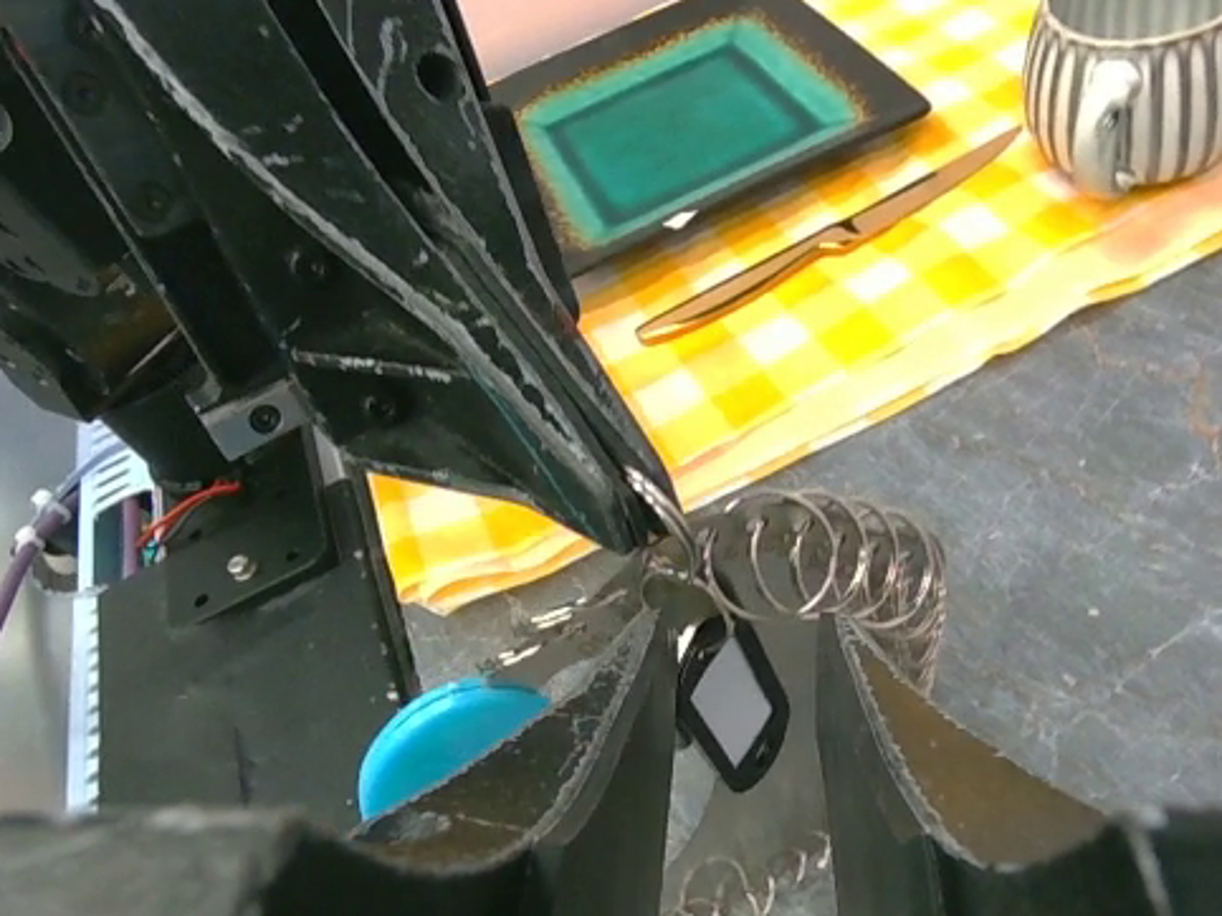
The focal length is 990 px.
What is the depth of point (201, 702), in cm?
37.7
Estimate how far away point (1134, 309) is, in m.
0.399
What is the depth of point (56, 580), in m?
0.444
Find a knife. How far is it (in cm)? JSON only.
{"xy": [924, 191], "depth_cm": 46.8}
